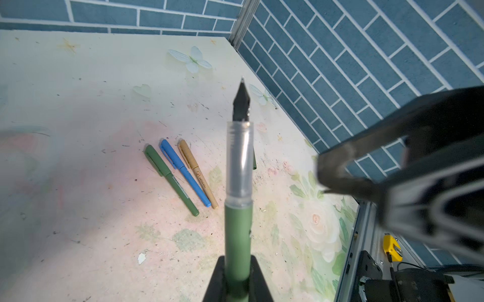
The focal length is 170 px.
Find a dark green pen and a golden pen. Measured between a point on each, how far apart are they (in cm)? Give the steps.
Dark green pen: at (152, 154), depth ≈ 28.0 cm
Golden pen: at (187, 155), depth ≈ 31.0 cm
Gap in the image plane ≈ 5.0 cm
Depth gap = 31.0 - 28.0 = 3.0 cm
Straight-line distance = sqrt(gap in the image plane^2 + depth gap^2) = sqrt(5.0^2 + 3.0^2) = 5.8 cm
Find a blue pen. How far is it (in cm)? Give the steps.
Position in the image: (167, 150)
Opposite edges: (161, 142), (209, 206)
Span in pixels = sqrt((209 - 161)^2 + (206 - 142)^2) = 80 px
True span ≈ 13.4 cm
Distance from the camera = focal length * true span / span in pixels = 170 * 13.4 / 80 = 28.5 cm
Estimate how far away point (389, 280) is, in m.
0.345
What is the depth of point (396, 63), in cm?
41.1
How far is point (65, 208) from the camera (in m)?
0.208
